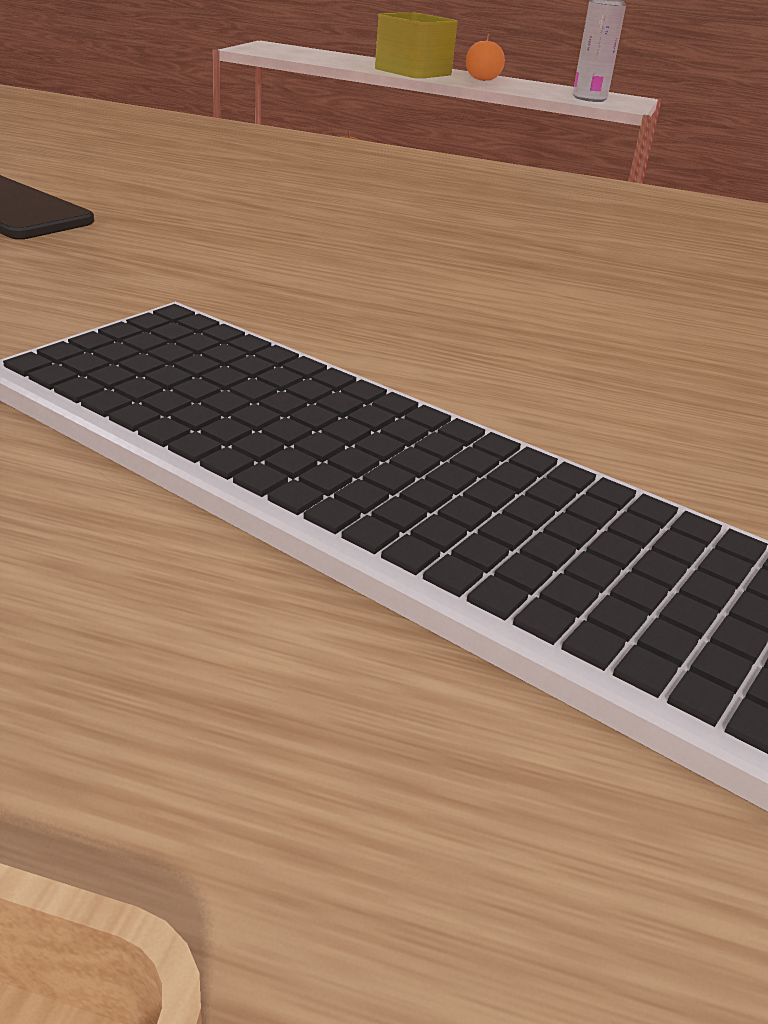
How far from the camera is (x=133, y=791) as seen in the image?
0.902 feet

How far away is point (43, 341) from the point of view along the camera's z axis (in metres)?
0.52

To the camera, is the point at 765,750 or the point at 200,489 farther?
the point at 200,489

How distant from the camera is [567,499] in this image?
1.302ft

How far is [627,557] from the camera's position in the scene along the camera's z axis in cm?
36.5

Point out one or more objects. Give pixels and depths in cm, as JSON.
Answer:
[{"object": "keyboard", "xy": [438, 524], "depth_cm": 37.3}]

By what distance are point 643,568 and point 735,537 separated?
0.166ft

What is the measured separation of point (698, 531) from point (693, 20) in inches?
111.79

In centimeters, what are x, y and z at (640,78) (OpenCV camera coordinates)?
(76.6, -129.5, 284.6)

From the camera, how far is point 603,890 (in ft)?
0.85

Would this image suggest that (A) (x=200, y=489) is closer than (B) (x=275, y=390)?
Yes

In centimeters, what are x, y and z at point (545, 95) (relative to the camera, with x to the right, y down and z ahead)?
(24.4, -63.0, 144.2)

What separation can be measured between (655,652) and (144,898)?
179mm

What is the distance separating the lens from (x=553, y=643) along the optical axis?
0.32m

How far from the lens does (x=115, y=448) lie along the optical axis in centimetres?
41.5

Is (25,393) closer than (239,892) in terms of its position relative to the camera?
No

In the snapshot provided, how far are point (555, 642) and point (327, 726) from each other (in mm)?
83

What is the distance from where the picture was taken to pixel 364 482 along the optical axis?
0.39 m
